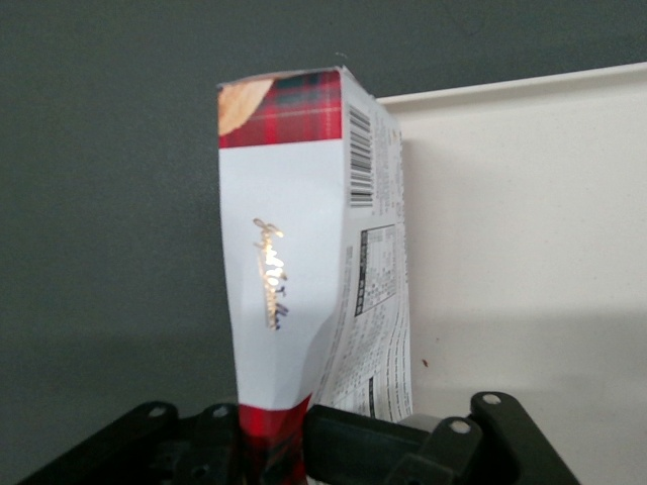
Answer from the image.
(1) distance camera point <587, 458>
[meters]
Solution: Point <587, 458> sits about 0.177 m away.
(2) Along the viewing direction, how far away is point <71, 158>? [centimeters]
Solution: Approximately 22.5 cm.
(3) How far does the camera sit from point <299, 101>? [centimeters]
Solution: About 9.4 cm from the camera.
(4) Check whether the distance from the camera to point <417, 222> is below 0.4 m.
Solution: yes
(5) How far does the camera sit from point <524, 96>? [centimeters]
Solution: About 17.7 cm.
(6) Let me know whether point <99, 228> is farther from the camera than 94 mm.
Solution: yes
